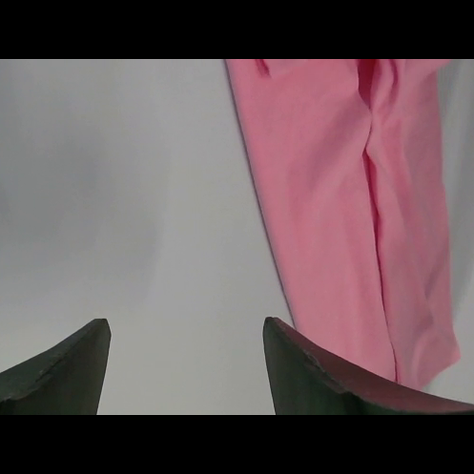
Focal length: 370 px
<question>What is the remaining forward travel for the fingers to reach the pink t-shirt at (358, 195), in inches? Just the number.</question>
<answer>6.7</answer>
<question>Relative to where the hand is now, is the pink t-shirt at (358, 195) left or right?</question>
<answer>right</answer>
